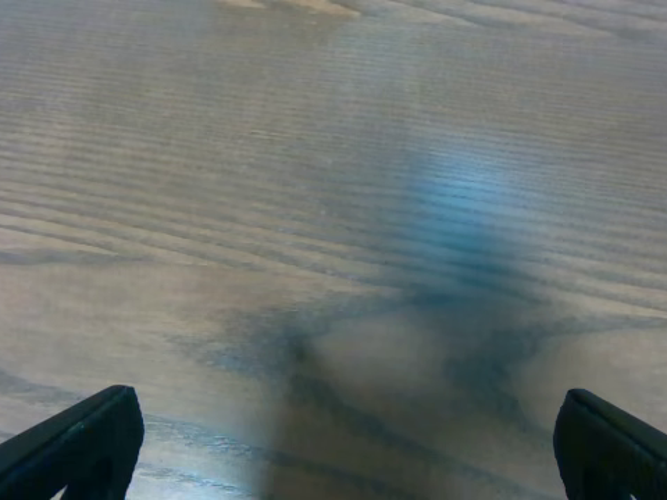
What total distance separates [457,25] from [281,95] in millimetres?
122

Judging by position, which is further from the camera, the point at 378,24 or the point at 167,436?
the point at 378,24

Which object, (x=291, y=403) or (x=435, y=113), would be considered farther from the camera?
(x=435, y=113)

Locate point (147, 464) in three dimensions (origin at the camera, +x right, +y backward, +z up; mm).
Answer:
(-74, -181, -86)

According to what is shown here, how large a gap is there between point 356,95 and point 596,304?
0.166 m

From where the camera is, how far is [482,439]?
0.180 m

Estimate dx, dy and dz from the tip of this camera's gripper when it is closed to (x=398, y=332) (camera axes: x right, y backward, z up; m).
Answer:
(0.027, -0.105, -0.003)

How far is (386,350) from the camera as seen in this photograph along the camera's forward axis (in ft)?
0.645

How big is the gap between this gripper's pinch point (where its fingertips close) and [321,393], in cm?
9.9

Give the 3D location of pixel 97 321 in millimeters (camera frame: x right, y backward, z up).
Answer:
(-107, -207, -33)

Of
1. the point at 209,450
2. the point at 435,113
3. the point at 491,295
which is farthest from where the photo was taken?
the point at 435,113

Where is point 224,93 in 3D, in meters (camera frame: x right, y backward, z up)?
(-0.063, -0.261, 0.090)

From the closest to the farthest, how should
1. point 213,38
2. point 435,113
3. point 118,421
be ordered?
point 118,421 < point 435,113 < point 213,38

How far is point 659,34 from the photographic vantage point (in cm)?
27.4

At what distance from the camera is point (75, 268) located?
218mm

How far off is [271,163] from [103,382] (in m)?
0.131

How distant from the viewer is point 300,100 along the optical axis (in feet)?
0.846

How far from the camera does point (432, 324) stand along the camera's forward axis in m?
0.201

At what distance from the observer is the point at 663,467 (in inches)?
2.47

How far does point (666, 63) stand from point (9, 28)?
40.8 cm

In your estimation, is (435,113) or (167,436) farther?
(435,113)

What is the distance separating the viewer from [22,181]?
0.240 metres

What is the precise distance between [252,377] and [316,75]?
17.4cm

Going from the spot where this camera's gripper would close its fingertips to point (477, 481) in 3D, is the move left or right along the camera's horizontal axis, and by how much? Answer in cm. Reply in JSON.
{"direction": "right", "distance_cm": 5.5}

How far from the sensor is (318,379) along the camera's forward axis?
0.632 ft

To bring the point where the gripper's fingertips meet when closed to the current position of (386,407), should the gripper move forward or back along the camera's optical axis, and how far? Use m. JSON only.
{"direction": "forward", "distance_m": 0.092}

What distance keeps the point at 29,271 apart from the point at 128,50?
148 mm
